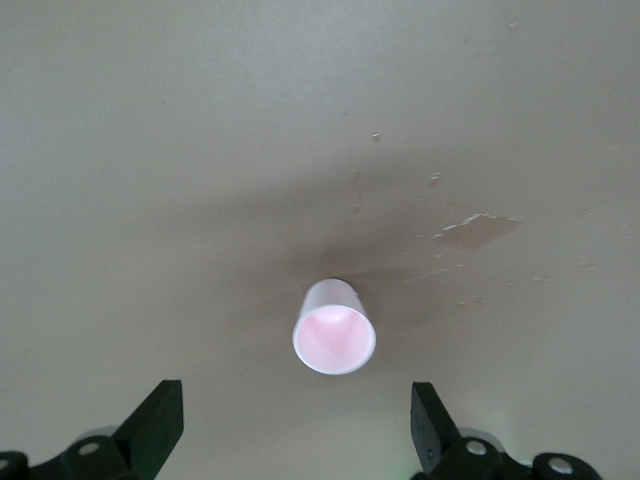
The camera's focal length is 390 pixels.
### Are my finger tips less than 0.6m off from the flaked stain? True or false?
true

